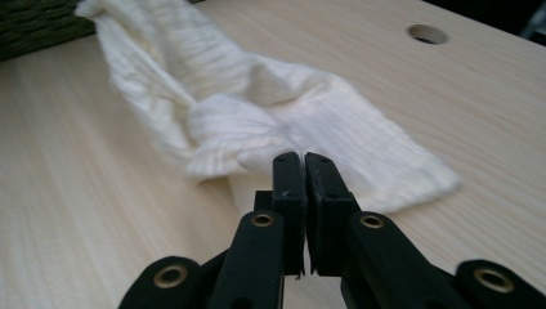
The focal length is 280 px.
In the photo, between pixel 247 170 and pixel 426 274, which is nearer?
pixel 426 274

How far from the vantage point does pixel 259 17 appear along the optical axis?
35.6 cm

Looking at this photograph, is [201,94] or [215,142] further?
[201,94]

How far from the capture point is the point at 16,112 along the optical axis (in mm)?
249

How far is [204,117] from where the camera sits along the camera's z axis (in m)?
0.18

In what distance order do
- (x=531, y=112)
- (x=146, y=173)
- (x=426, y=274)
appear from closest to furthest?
(x=426, y=274) < (x=146, y=173) < (x=531, y=112)

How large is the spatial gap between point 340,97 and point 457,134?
0.10 metres

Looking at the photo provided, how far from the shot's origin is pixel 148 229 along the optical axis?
0.598 ft

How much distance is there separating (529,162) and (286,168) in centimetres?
23.5

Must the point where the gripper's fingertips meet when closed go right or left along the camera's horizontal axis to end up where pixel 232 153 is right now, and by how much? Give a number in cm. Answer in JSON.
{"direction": "left", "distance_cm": 3.1}

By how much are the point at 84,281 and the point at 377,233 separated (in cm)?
17.6

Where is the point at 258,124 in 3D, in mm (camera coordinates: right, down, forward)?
(-8, -19, 168)

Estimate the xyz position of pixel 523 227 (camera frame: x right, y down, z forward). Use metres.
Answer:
(0.168, 0.048, 0.186)

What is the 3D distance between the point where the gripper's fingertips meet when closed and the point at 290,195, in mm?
35

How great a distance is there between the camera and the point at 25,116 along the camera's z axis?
0.807 feet

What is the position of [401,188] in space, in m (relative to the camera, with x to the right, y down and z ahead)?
(0.094, 0.024, 0.203)

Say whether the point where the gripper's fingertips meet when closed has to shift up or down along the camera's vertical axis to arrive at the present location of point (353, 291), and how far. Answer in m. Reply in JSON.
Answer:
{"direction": "down", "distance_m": 0.025}

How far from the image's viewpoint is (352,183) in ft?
0.67

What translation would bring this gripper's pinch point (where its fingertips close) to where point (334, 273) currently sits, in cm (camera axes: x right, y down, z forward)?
(0.8, 2.4, -3.6)

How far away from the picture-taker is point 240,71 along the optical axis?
219 mm

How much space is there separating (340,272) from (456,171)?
185 millimetres

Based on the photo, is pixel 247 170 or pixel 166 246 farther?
pixel 166 246

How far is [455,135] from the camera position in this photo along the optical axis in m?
0.24

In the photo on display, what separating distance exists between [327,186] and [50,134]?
0.835ft

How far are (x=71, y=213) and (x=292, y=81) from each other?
0.657 feet

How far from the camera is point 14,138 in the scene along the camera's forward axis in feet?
0.76

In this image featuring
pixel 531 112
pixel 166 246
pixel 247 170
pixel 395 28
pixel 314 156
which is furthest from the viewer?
pixel 395 28
